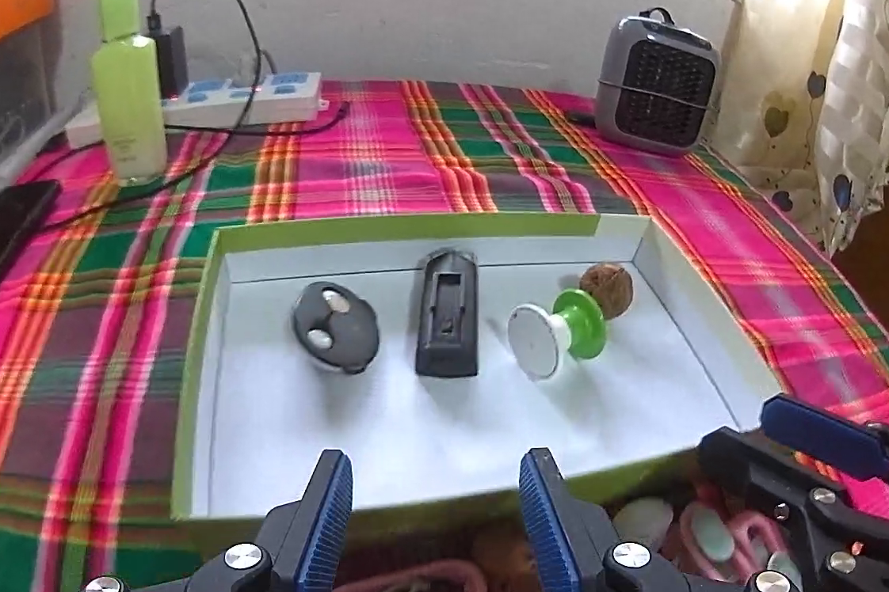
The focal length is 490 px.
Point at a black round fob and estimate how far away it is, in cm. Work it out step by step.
Pixel: (334, 315)
Edge pixels: (295, 306), (378, 347)
Apparent size = sqrt((378 - 295)^2 + (347 - 306)^2) = 93 px
Physical size ≈ 4.0 cm
Distance from the camera = focal length * physical size / apparent size = 490 * 4.0 / 93 = 21.1 cm
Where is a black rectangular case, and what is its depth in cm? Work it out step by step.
Pixel: (448, 315)
Edge pixels: (420, 314), (477, 314)
Apparent size = 477 - 420 = 57 px
Physical size ≈ 2.5 cm
Distance from the camera = focal length * physical size / apparent size = 490 * 2.5 / 57 = 21.5 cm
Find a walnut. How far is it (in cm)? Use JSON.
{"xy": [608, 279], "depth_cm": 22.7}
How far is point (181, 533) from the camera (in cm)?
14.8
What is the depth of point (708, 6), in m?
0.515
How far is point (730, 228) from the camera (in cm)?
34.7
